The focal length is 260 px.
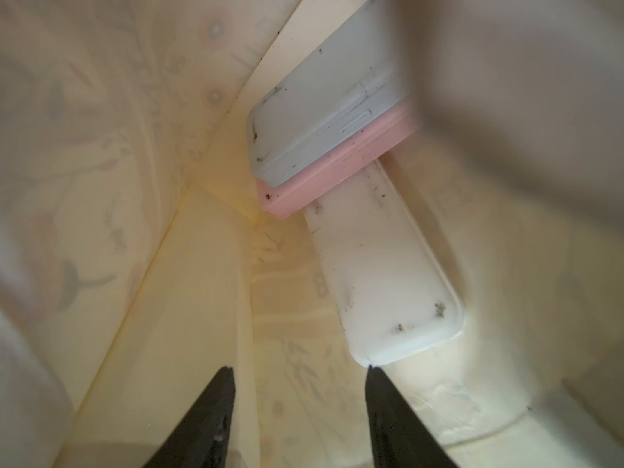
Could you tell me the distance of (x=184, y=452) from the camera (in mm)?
59

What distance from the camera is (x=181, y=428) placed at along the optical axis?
65 millimetres

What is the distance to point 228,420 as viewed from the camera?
0.088 meters

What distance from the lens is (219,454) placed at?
81mm

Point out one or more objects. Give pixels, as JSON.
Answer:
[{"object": "grey-blue case", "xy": [324, 109]}, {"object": "white pencil case", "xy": [389, 284]}]

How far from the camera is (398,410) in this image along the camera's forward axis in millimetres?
74

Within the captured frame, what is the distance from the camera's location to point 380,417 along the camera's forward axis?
81 millimetres

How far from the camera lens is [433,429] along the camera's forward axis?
0.164 metres

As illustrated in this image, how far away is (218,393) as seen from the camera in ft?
0.256
